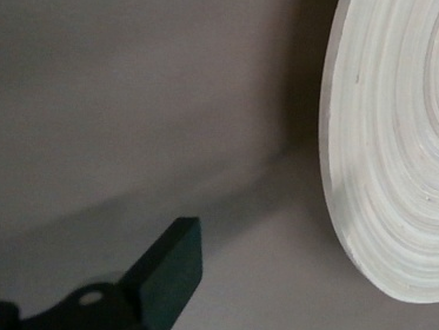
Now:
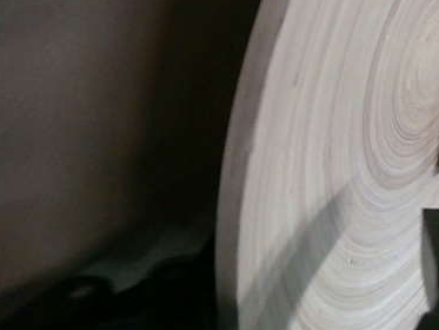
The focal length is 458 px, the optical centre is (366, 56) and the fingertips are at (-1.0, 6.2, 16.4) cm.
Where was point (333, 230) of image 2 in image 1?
[409, 174]
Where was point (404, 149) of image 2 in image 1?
out of view
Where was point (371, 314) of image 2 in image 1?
out of view
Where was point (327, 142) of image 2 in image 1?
[394, 115]
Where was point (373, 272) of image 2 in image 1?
out of view
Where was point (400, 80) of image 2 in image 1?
out of view
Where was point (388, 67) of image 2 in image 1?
out of view
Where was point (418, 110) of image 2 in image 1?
out of view
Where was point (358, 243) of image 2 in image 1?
[434, 187]
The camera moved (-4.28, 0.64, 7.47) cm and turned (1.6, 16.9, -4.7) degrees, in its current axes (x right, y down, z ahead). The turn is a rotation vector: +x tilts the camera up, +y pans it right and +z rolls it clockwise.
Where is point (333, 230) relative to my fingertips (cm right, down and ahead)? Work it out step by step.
In image 1: (409, 174)
Lens distortion: small
With the camera's turn undone = (409, 174) rotated by (-1.6, -16.9, 4.7) degrees = (262, 188)
Disparity in x = 262 - 333 = -71 px
Pixels from centre = 262 - 366 = -104 px
Depth = (focal length * move right - pixels from centre * move ahead) / disparity = (458 * (-4.28) - (-104) * 7.47) / (-71) = (-1960.24 - (-776.88)) / (-71) = -1183.36 / (-71) = 16.7 cm
Right of the camera = (x - centre x) * depth / focal length = (333 - 366) * 16.7 / 458 = -1.2 cm
Down from the camera = (y - centre y) * depth / focal length = (230 - 56) * 16.7 / 458 = 6.3 cm
From the fingertips = (right, down, depth) - fingertips = (-1.2, 6.3, 16.7) - (-1.0, 6.2, 16.4) = (-0.2, 0.1, 0.3) cm
Is that point where the fingertips would close? yes
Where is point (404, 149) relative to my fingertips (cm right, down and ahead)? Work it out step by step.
In image 1: out of view, so can't triangulate
Depth by eye ~ 21.9 cm
Right of the camera = (x - centre x) * depth / focal length = (404 - 366) * 21.9 / 458 = 1.8 cm
Down from the camera = (y - centre y) * depth / focal length = (149 - 56) * 21.9 / 458 = 4.4 cm
From the fingertips = (right, down, depth) - fingertips = (1.8, 4.4, 21.9) - (-1.0, 6.2, 16.4) = (2.8, -1.8, 5.5) cm
Is that point where the fingertips would close? no
